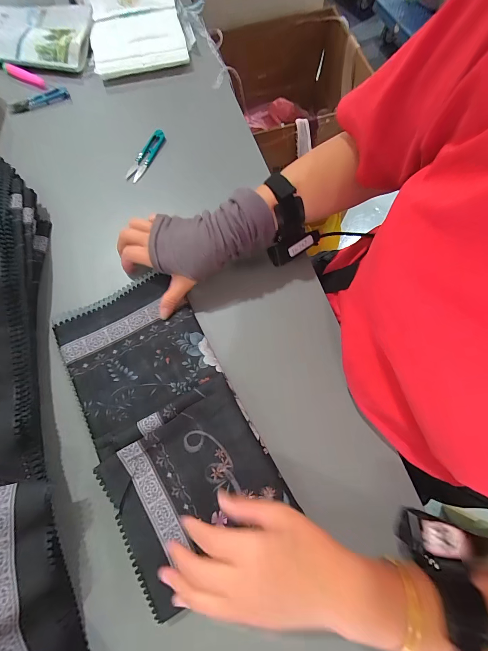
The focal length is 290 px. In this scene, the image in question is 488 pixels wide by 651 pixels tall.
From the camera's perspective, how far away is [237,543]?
25.2 centimetres

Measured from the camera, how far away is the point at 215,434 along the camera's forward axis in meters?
0.351

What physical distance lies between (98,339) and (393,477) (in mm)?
405

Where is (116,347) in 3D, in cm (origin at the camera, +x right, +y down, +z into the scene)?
(-16.8, 2.9, 39.0)

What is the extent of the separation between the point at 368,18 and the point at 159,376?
7.013ft

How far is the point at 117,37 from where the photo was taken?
516 mm

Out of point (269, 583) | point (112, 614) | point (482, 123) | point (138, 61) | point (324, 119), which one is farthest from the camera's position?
point (324, 119)

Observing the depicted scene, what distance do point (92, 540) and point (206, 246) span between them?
0.362 meters

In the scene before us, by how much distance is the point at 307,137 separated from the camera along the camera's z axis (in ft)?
2.255

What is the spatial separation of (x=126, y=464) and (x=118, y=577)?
0.371 ft

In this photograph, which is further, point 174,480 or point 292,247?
point 292,247

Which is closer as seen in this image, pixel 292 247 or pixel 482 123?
pixel 482 123

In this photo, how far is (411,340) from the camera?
0.241 m

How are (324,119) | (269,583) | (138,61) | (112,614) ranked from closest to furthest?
(269,583) → (112,614) → (138,61) → (324,119)

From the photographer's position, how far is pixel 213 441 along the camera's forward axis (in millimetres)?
350

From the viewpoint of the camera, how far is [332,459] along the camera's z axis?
36.8cm

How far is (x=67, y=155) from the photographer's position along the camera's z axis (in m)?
0.570

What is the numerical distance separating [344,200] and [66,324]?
40.1cm

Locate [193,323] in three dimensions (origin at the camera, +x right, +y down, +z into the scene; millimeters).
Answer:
(-68, -2, 394)

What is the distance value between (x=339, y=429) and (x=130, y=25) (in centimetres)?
76.6

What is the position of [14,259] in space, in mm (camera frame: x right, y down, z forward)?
(-295, -85, 377)

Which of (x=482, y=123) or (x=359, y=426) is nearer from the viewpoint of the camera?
(x=482, y=123)

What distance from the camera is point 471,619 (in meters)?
0.227
